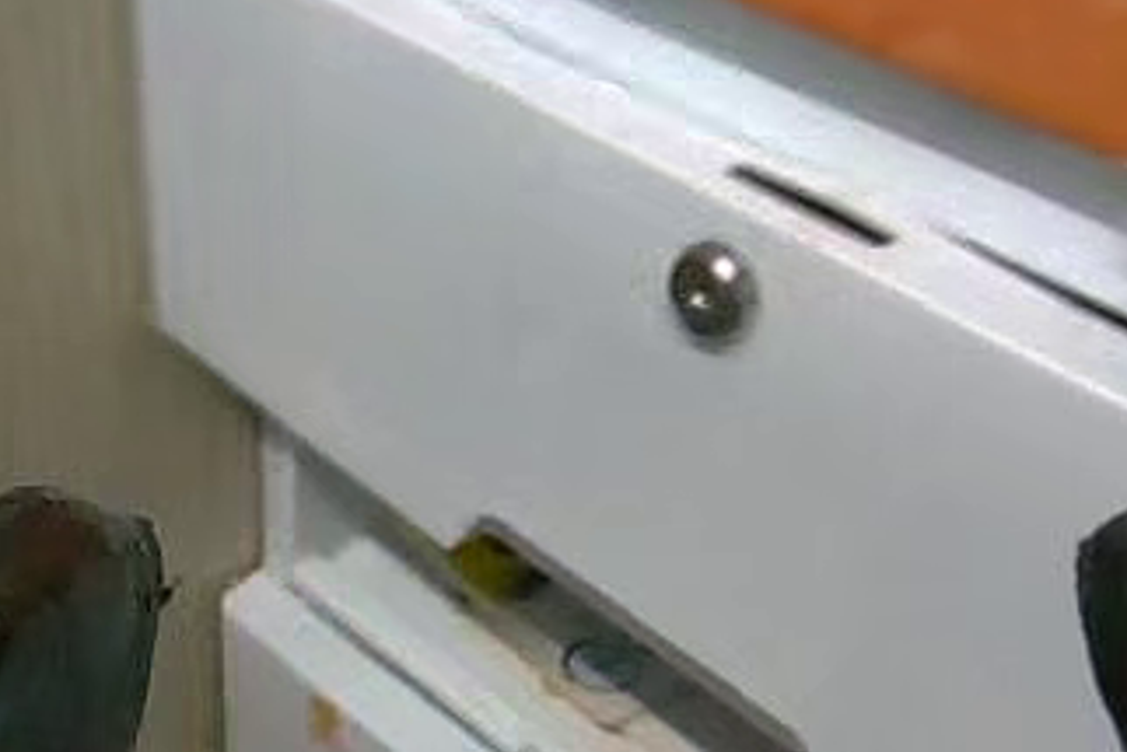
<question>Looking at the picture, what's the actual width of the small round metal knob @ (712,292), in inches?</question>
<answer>Roughly 0.8 in.</answer>
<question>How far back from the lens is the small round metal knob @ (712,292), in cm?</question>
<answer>Roughly 27.8 cm.</answer>
